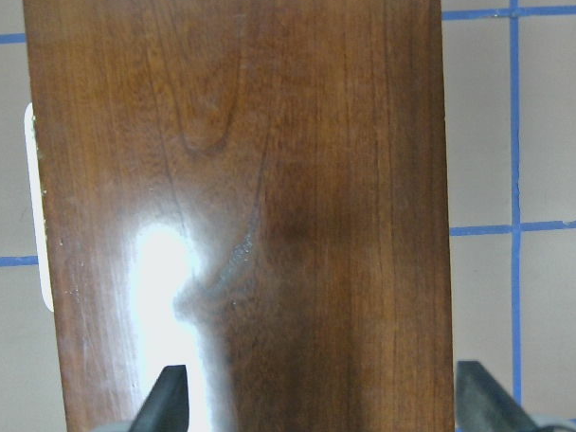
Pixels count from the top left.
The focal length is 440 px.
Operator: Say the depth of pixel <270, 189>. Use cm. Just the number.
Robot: 28.0
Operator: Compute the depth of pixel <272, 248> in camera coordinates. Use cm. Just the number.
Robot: 28.4
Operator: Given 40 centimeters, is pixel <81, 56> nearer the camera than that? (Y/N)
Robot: Y
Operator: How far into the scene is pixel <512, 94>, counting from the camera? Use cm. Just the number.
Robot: 49.8
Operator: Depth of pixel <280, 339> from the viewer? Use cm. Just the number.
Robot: 28.9
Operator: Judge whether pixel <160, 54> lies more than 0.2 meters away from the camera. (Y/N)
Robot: Y
